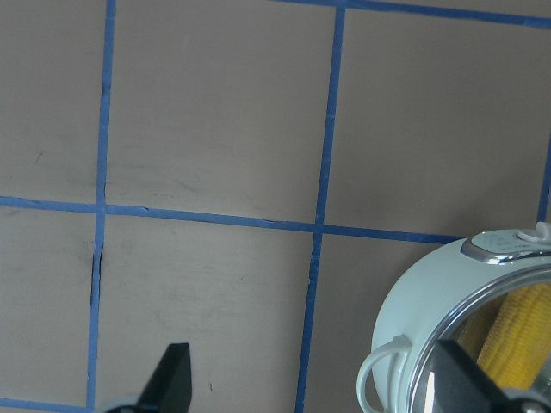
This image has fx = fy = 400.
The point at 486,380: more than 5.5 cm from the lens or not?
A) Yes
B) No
A)
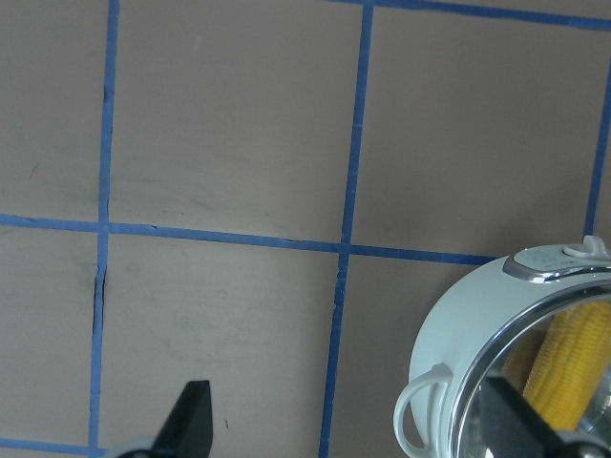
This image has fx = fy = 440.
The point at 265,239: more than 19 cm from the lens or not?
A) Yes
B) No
A)
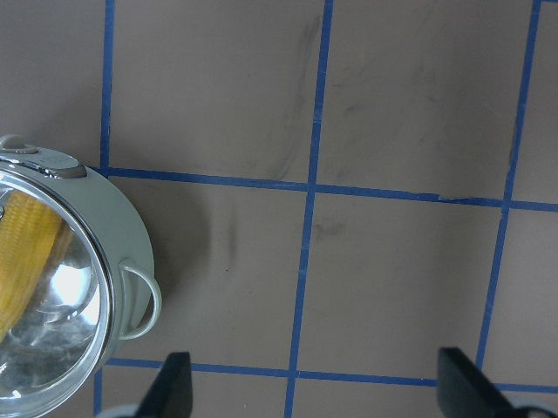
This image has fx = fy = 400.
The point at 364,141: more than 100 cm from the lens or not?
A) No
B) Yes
A)
